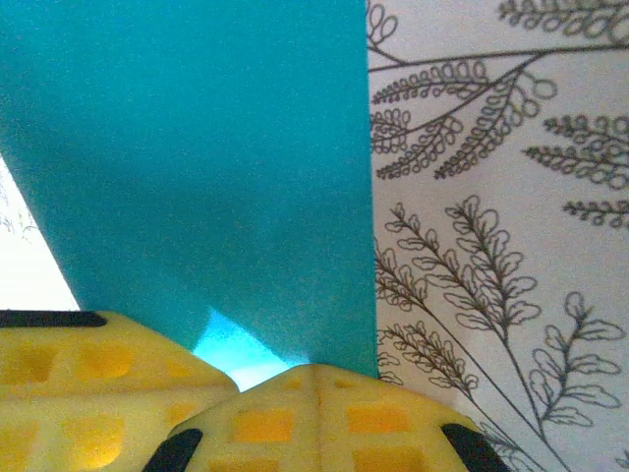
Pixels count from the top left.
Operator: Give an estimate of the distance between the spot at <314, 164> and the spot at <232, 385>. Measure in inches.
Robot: Around 2.0 inches
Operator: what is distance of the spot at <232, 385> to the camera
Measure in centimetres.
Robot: Around 8.3 centimetres
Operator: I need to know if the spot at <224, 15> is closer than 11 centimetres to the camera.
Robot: Yes
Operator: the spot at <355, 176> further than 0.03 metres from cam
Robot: Yes
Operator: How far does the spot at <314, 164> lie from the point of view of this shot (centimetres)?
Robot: Around 6.6 centimetres
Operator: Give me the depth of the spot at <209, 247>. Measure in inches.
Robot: Around 3.7 inches
